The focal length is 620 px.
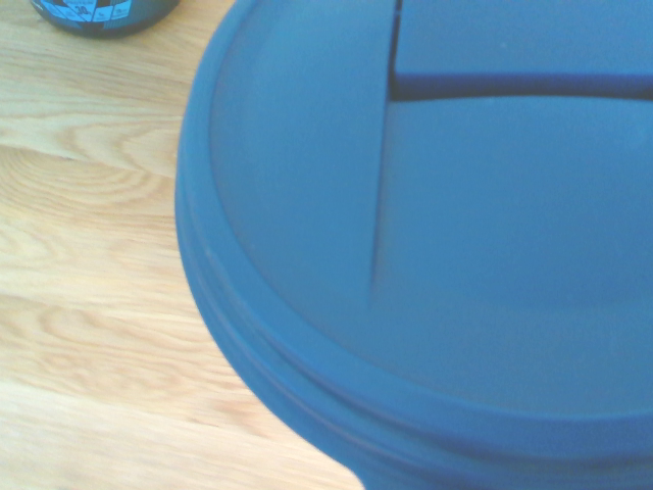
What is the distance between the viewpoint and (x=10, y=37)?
1.508ft

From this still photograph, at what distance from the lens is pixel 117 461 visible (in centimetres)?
34.7

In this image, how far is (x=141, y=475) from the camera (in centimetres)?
34.5

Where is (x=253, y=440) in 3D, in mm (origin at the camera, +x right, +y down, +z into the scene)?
(-42, 114, 352)

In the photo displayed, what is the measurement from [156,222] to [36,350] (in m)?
0.104

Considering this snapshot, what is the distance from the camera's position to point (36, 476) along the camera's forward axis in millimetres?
345

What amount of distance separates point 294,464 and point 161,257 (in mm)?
151

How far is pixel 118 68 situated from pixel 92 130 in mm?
53

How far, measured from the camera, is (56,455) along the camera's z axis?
34.8 cm

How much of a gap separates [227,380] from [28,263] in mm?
148

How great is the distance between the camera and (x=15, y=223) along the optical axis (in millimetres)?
403

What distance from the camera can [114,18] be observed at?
0.442 m

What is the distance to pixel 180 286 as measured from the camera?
386mm

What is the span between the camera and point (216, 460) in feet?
1.139

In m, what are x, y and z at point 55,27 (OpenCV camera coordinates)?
(-0.202, -0.157, 0.462)

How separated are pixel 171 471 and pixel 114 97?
0.837 feet

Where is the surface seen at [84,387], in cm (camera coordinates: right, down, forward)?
(-14.2, 8.6, 36.2)

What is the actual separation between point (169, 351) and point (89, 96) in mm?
196
